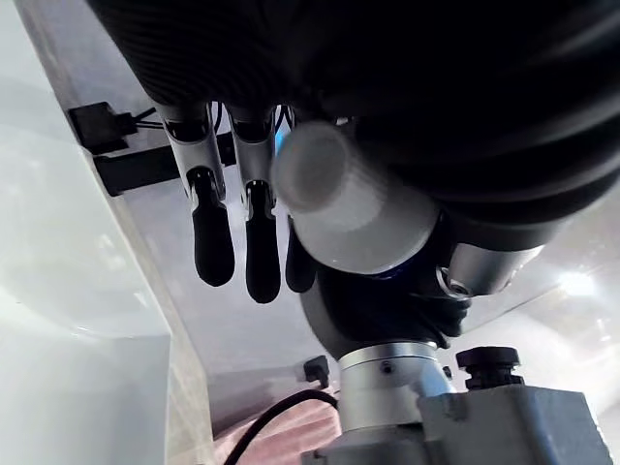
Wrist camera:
**Answer this for the image: the spot at column 443, row 343 closer to the camera than the spot at column 580, row 199?**
no

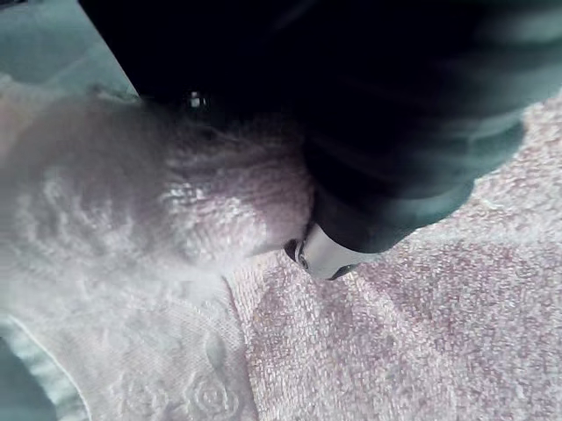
**Answer this for the image: the spot at column 114, row 408 closer to the camera than the spot at column 377, row 194?**
no

